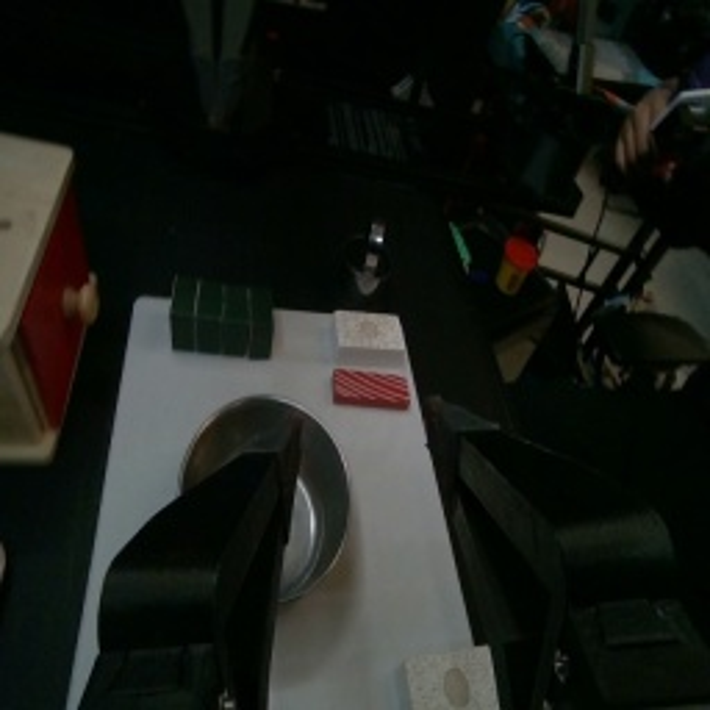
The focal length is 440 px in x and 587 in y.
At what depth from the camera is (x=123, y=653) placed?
0.069 meters

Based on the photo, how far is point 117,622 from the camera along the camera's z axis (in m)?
0.068

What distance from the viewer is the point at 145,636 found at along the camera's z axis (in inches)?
2.70

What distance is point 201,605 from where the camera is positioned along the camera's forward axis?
0.069 m

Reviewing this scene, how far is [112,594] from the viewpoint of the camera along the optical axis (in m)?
0.070

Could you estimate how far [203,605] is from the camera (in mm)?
69

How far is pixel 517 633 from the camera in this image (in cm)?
10.1
